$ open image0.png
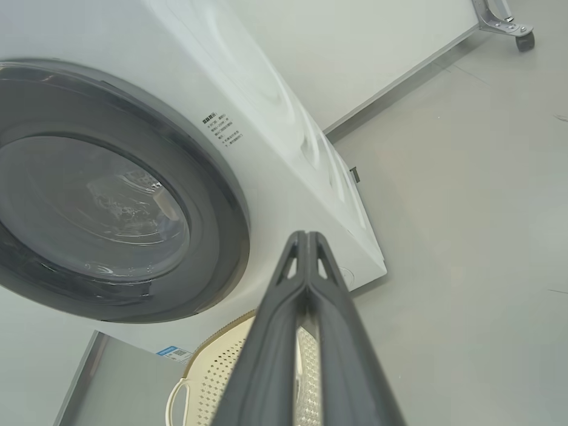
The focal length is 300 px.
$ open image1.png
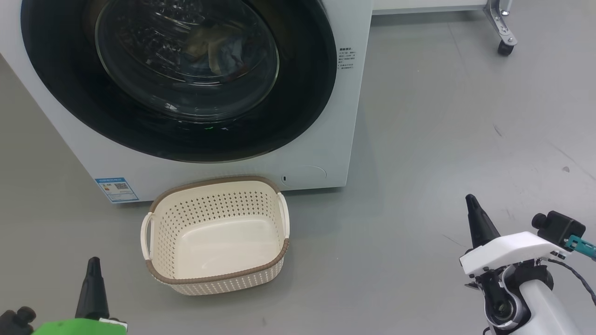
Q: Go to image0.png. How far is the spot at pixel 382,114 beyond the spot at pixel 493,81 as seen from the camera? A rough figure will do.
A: 23 cm
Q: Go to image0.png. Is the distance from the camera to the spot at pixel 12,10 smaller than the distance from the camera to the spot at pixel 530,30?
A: yes
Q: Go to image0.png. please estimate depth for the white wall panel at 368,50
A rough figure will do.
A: 83 cm
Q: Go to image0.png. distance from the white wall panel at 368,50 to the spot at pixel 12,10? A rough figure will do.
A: 79 cm
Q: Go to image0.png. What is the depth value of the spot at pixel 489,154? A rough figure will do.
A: 60 cm
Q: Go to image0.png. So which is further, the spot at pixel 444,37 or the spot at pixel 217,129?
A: the spot at pixel 444,37
